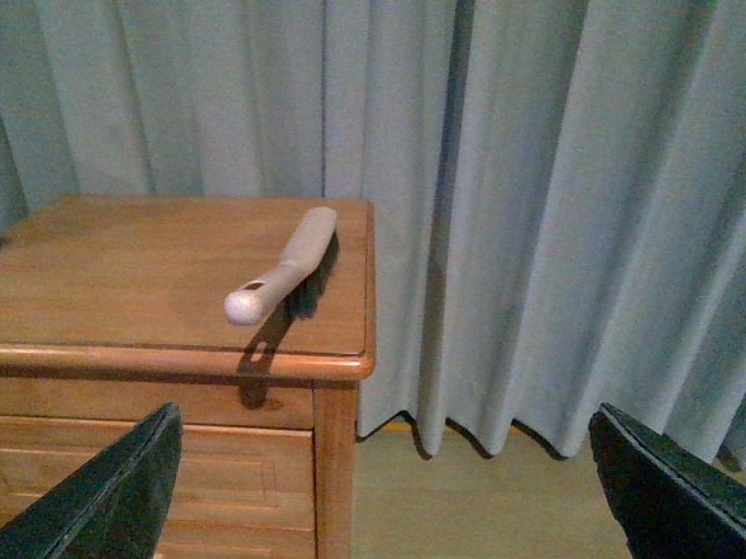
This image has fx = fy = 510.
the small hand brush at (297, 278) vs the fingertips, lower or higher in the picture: higher
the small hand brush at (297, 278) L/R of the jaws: left
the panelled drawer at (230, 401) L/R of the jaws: left
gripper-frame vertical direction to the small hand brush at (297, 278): down
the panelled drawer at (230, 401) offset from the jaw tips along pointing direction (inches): 11.2
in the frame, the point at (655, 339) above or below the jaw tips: above
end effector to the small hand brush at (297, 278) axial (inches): 11.9
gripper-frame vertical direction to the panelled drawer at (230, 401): down
